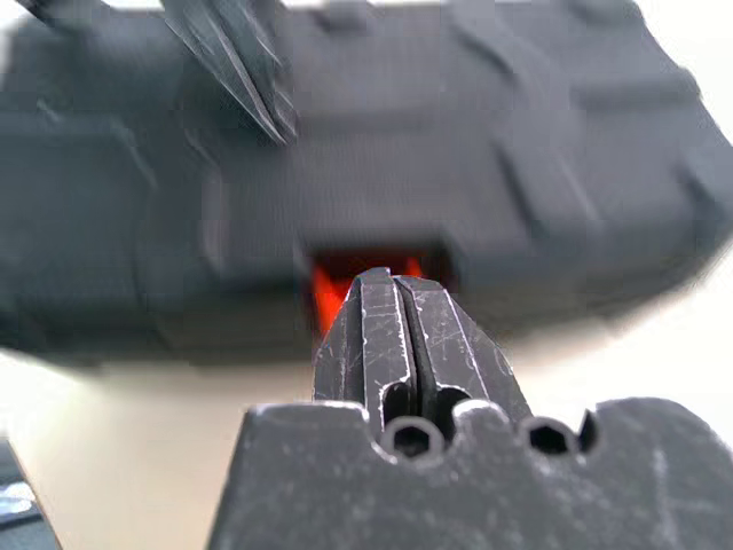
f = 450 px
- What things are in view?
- A scratched dark gripper, a large dark ridged object with a bright red-orange part, and a pale surface are in view.
- How far into the scene is the spot at (331,289), counting from the camera in cm? No need to be exact. Tell me briefly.
- The depth is 12cm.
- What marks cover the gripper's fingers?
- Scratches
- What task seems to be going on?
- The gripper seems to be reaching toward a dark, ridged case-like object, perhaps to open or handle it.
- Depth estimate for pixel (400,251), please. Report lengths in cm. No need to be exact. Tell me briefly.
- Maybe 11cm.
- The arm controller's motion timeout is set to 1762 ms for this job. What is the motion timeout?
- The motion timeout is 1762 ms.
